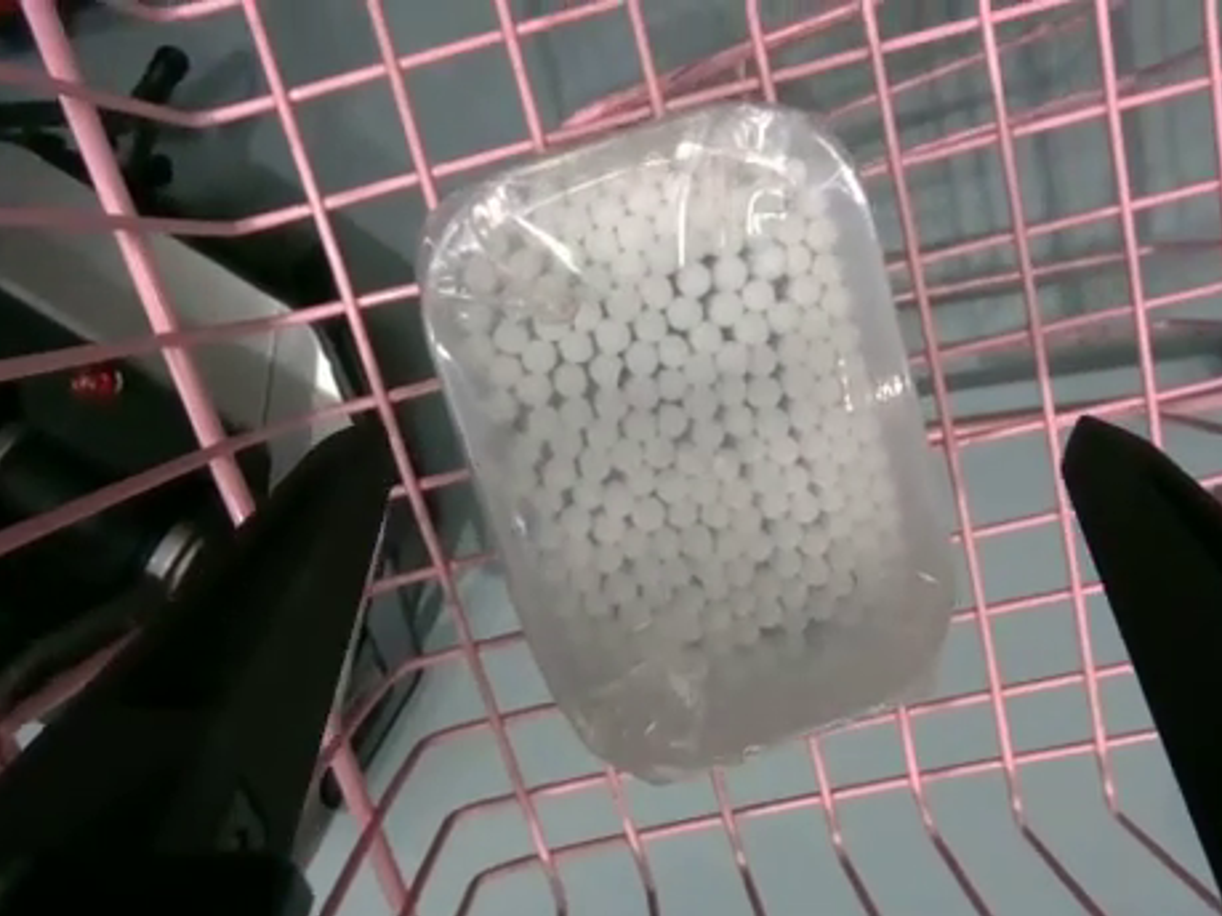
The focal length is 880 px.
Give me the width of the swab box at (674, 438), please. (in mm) 63 millimetres
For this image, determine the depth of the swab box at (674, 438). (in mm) 123 millimetres
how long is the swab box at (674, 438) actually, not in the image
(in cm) 9.0 centimetres
